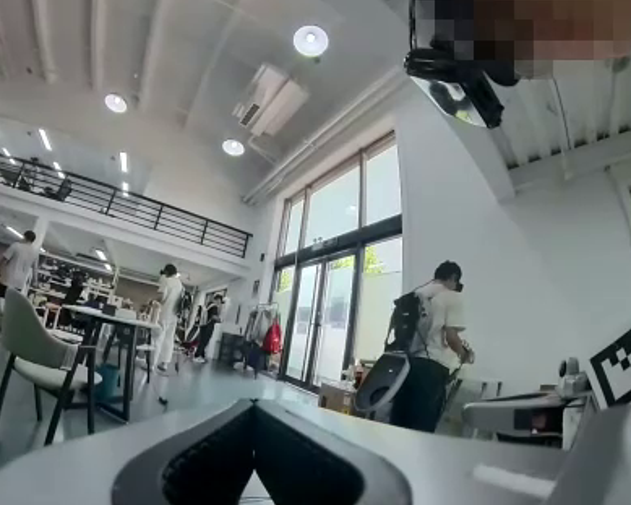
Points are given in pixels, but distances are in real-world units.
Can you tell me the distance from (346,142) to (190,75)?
13.114 feet

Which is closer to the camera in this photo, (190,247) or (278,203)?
(190,247)

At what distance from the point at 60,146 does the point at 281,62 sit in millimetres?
6688

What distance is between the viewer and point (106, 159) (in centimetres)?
545.6

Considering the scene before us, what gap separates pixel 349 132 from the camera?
4918mm

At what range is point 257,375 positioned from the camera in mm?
4330

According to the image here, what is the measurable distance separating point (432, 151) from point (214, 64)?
4.84m

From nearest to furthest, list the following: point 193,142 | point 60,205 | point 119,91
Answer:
1. point 60,205
2. point 119,91
3. point 193,142

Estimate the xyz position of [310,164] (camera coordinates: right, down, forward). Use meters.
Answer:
(-0.073, -2.071, 5.729)

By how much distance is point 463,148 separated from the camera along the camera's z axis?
2.90 meters

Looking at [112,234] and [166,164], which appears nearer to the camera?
[112,234]

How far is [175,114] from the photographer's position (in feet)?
18.60

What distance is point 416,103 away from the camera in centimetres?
374.8

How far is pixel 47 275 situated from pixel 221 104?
6.05 m

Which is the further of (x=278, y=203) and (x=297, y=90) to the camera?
(x=278, y=203)

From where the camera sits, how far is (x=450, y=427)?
1.84 meters

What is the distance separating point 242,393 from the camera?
2.94 meters

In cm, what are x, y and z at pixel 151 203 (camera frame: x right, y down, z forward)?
(-426.0, -141.4, 554.1)

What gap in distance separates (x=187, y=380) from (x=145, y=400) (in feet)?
4.13

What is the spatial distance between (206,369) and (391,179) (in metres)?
4.81

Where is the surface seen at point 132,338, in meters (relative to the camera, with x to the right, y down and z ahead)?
(-1.310, 0.613, 1.376)

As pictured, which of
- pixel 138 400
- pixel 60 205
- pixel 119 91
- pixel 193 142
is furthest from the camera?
pixel 193 142

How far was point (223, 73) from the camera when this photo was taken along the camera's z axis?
15.679 feet
